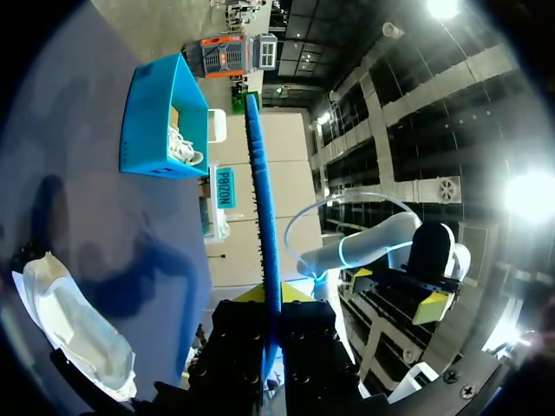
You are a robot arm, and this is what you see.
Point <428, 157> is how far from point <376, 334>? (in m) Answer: The distance is about 5.426 metres.
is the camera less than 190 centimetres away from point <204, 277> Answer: Yes.
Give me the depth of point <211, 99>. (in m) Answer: Close to 3.836 metres.
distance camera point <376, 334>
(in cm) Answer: Point <376, 334> sits about 431.1 centimetres away.
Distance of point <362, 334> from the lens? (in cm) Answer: I'd estimate 502.5 centimetres.
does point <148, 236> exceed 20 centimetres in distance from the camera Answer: Yes.
